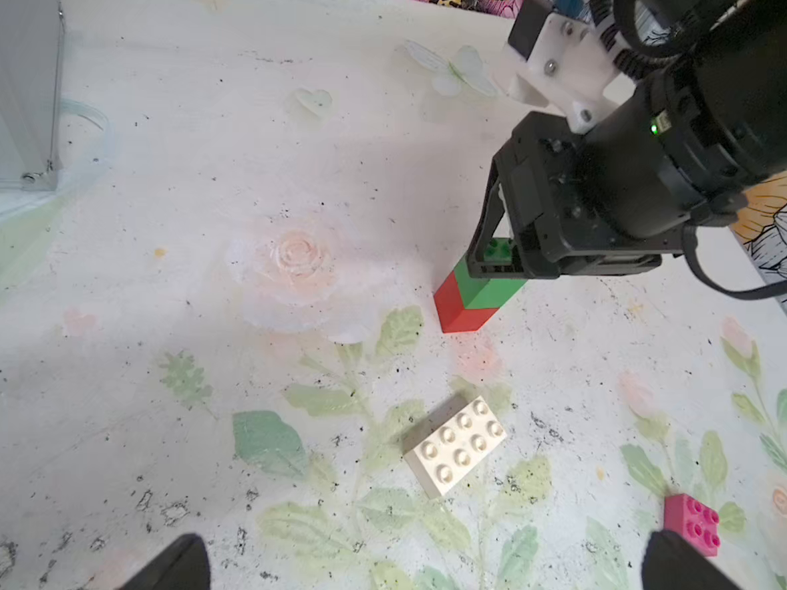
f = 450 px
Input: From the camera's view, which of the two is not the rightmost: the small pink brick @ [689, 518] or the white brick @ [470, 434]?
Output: the white brick
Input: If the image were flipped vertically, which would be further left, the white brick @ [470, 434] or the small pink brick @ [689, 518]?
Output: the white brick
